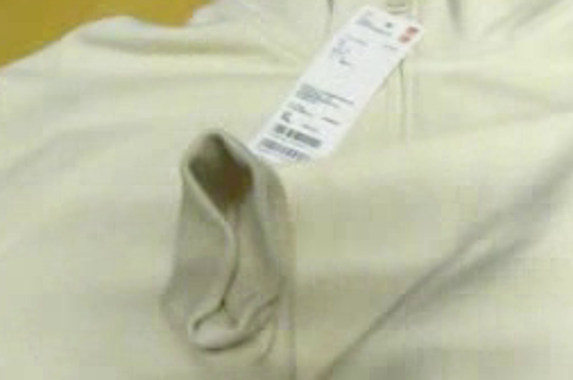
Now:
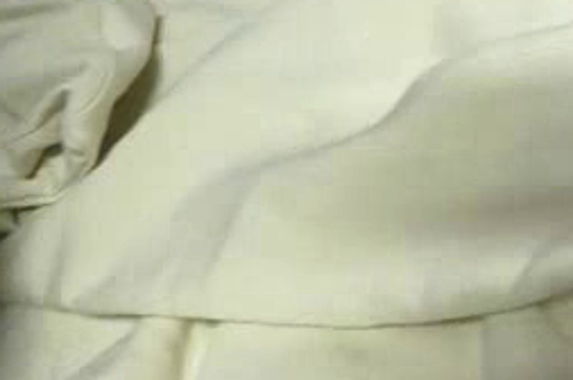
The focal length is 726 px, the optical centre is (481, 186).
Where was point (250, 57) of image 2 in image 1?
out of view
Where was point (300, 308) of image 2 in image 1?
out of view
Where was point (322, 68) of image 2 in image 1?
out of view
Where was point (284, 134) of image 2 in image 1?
out of view
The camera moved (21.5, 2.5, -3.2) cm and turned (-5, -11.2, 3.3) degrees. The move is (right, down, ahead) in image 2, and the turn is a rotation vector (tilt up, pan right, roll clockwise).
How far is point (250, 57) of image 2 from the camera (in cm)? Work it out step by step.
In image 1: out of view, so can't triangulate
Depth by eye ≈ 29.7 cm
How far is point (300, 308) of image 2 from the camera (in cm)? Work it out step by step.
In image 1: out of view, so can't triangulate
Depth by eye ≈ 22.1 cm
